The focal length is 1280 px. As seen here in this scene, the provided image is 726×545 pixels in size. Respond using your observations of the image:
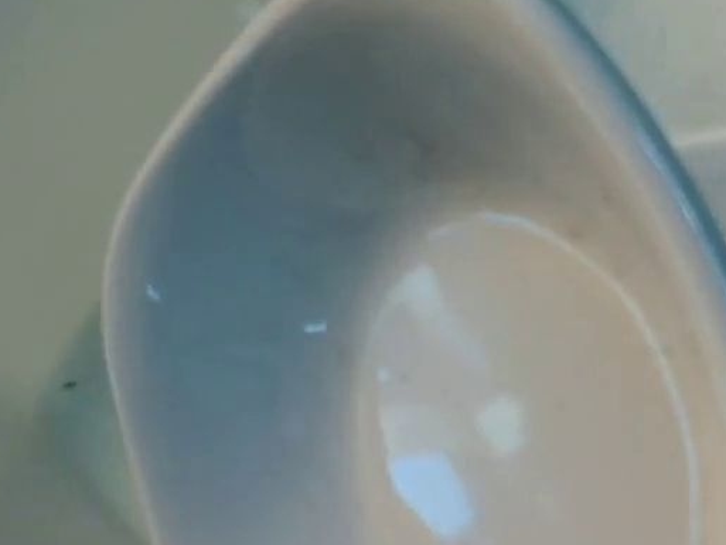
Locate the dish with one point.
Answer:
[425,395]

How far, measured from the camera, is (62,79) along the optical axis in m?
0.393

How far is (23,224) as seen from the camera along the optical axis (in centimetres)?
39.7

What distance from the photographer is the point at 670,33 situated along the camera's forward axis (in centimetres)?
28.5

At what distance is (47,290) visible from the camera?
1.340 ft

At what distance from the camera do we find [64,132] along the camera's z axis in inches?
15.64
